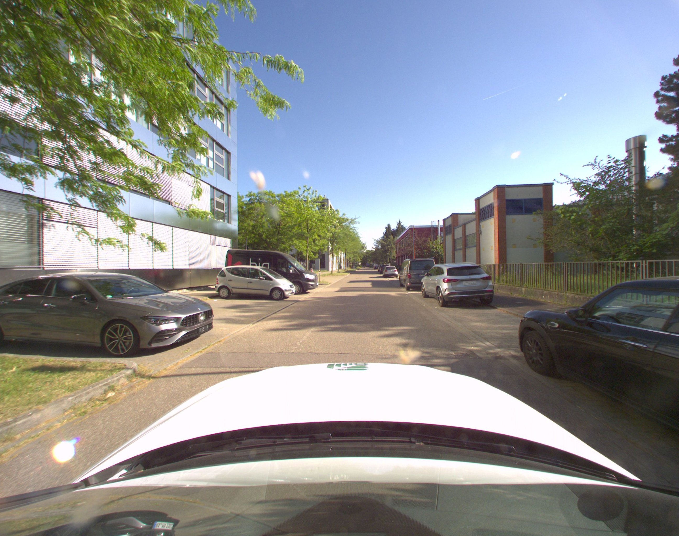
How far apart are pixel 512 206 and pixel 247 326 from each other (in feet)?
55.2

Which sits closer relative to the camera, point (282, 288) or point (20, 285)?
point (20, 285)

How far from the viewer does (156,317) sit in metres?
4.63

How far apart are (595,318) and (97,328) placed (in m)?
7.48

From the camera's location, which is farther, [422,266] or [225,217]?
[225,217]

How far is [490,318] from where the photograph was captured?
7.16m

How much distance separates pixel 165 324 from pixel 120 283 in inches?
108

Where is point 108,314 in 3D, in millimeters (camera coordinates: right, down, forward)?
(-4206, 853, 4532)

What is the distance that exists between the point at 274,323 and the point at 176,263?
10.1 m

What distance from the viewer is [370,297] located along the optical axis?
11.9 meters

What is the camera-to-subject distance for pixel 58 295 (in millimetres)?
4876

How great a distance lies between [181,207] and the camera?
5789 mm

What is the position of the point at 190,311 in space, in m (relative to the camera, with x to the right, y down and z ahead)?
(-3.09, 0.89, 5.09)

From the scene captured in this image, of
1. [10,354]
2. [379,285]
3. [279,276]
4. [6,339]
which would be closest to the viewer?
[10,354]

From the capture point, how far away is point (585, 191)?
1067 cm

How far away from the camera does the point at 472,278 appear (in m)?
8.86

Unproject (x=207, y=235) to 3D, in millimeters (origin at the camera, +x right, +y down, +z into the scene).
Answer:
(-8916, -2003, 16548)

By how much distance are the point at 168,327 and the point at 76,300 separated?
1941mm

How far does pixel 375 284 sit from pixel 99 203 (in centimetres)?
1642

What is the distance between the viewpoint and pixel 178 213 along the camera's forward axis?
5.76 meters

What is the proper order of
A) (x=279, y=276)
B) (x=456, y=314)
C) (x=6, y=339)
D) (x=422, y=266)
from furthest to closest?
(x=422, y=266)
(x=279, y=276)
(x=456, y=314)
(x=6, y=339)

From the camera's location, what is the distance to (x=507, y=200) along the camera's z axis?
627 inches

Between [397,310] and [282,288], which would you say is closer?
[397,310]
